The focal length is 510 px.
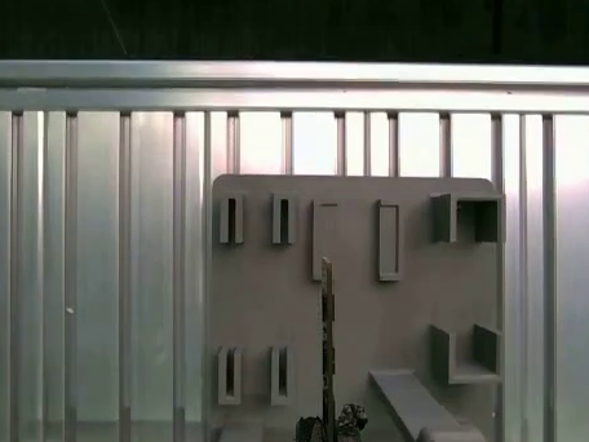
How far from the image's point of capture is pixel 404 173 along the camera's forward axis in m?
0.380

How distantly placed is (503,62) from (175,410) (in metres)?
1.127

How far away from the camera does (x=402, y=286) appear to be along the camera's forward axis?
0.372 metres

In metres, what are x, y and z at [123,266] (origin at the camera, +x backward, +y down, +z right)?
(-0.371, 0.033, -0.124)

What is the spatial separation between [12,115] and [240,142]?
0.553 ft

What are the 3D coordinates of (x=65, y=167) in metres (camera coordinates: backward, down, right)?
(-0.372, -0.039, -0.167)

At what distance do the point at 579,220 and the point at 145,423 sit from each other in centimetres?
35.7

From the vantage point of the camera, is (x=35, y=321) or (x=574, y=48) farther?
(x=574, y=48)

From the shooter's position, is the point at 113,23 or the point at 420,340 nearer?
the point at 420,340

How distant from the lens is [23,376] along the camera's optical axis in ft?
1.206

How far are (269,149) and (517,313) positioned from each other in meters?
0.222

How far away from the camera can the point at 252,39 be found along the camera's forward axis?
3.805 feet

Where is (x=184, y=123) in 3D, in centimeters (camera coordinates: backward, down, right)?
(-37.7, -7.2, -8.1)

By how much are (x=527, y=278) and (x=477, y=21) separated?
98.7 centimetres

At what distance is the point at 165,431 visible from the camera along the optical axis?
1.215 feet

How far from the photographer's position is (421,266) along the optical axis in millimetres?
373

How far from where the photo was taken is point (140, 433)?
37.0 cm

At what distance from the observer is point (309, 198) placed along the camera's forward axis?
37.0 cm

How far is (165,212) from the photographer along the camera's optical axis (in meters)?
0.373

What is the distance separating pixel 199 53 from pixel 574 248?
0.964 m

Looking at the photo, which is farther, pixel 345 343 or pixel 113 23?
pixel 113 23
